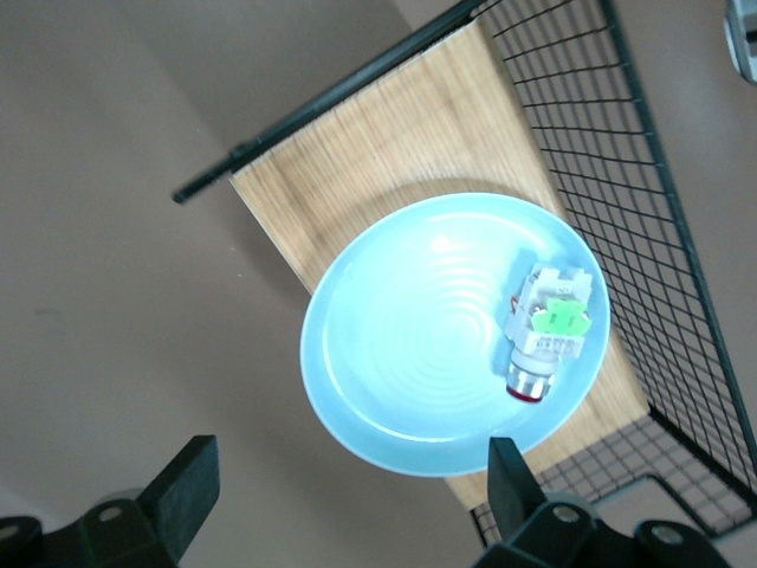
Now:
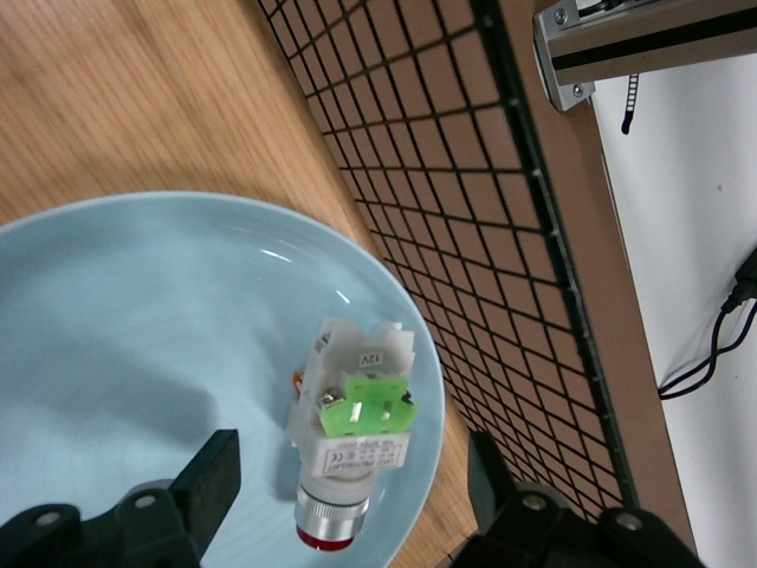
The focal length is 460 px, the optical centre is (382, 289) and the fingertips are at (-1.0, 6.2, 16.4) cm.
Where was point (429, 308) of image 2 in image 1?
[604, 260]
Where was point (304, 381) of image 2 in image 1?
[520, 300]
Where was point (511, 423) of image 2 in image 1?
[656, 337]
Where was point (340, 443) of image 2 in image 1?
[542, 336]
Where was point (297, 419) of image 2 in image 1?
[513, 323]
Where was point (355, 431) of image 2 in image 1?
[551, 331]
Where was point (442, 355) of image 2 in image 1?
[610, 293]
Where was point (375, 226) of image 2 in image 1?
[570, 206]
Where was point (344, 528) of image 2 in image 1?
[537, 390]
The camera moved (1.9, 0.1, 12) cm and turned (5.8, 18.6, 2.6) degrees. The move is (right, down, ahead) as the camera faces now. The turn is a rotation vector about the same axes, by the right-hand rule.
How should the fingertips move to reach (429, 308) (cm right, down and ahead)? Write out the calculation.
In image 1: (604, 260)
Lens distortion: small, but the point shifts too little to triangulate reliably
Depth ≈ 17.2 cm
Right of the camera = (x - centre x) × depth / focal length = (429 - 382) × 17.2 / 460 = 1.8 cm
Down from the camera = (y - centre y) × depth / focal length = (308 - 289) × 17.2 / 460 = 0.7 cm
From the fingertips = (right, down, depth) - fingertips = (1.8, 0.7, 17.2) - (-1.0, 6.2, 16.4) = (2.8, -5.5, 0.8) cm
Between the fingers? no
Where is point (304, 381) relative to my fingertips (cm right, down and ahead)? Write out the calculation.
In image 1: (520, 300)
Lens distortion: small
Corrected for the turn = (520, 300) rotated by (-5.8, -18.6, -2.6) degrees = (368, 343)
Shift in x = 368 - 304 = 64 px
Pixels from centre = 368 - 382 = -14 px
Depth = (focal length × move right - pixels from centre × move ahead) / shift = (460 × 1.9 - (-14) × 12) / 64 = (874 - (-168)) / 64 = 1042 / 64 = 16.3 cm
Right of the camera = (x - centre x) × depth / focal length = (304 - 382) × 16.3 / 460 = -2.8 cm
Down from the camera = (y - centre y) × depth / focal length = (381 - 289) × 16.3 / 460 = 3.3 cm
From the fingertips = (right, down, depth) - fingertips = (-2.8, 3.3, 16.3) - (-1.0, 6.2, 16.4) = (-1.8, -2.9, -0.1) cm
Between the fingers? no
